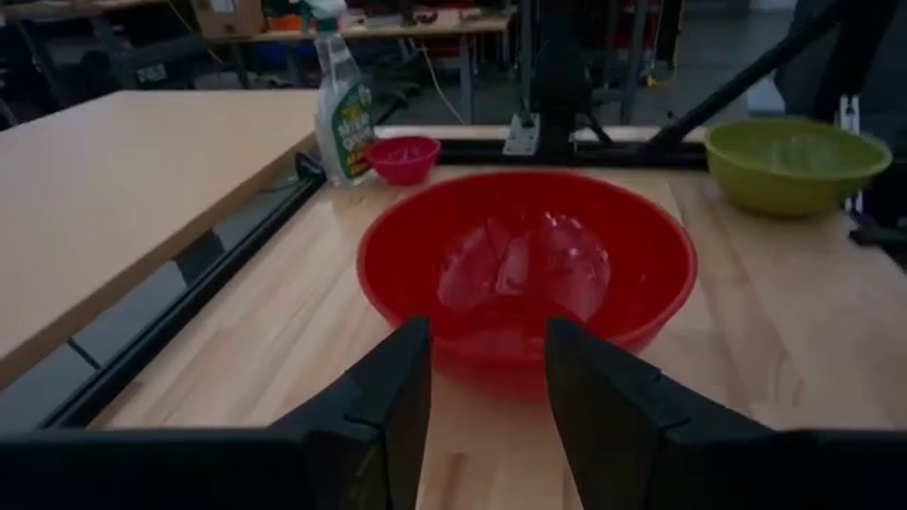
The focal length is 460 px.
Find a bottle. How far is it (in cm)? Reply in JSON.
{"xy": [345, 128], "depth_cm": 68.5}
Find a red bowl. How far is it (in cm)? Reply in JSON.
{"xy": [401, 156], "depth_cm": 73.8}
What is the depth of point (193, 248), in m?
0.58
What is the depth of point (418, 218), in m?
0.43
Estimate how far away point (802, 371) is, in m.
0.37
